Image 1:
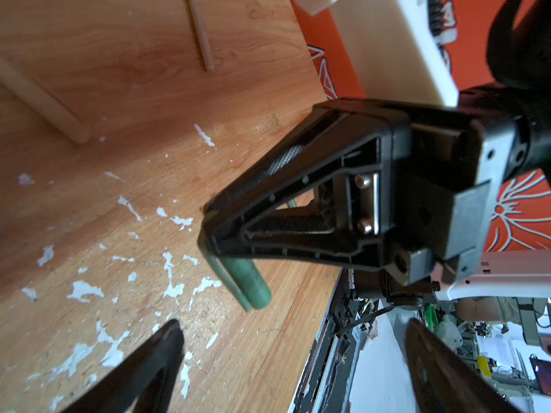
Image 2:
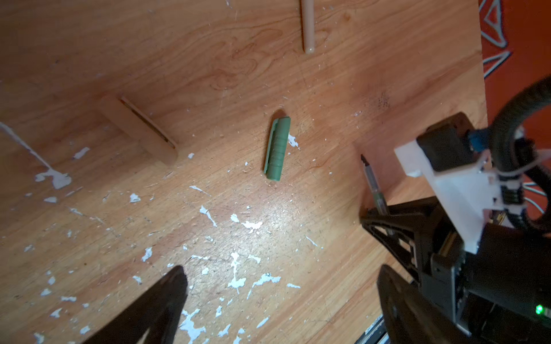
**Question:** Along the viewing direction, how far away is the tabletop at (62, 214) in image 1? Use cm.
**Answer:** 15.7

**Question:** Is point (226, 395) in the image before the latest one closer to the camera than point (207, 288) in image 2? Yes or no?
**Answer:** no

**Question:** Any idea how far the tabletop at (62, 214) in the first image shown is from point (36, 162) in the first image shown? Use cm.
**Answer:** 3.3

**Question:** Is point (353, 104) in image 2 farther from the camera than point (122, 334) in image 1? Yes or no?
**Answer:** yes

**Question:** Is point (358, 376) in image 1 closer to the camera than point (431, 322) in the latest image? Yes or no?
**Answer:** no

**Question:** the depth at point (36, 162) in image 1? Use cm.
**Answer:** 15.2

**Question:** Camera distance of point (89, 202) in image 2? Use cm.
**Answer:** 13.6

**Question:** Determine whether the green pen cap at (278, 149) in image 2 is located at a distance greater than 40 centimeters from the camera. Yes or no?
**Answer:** no

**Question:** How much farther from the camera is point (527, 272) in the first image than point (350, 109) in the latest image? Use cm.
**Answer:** 9.1

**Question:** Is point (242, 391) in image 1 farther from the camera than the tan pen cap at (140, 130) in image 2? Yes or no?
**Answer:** yes

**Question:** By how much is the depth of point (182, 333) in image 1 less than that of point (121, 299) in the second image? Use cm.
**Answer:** 4.7

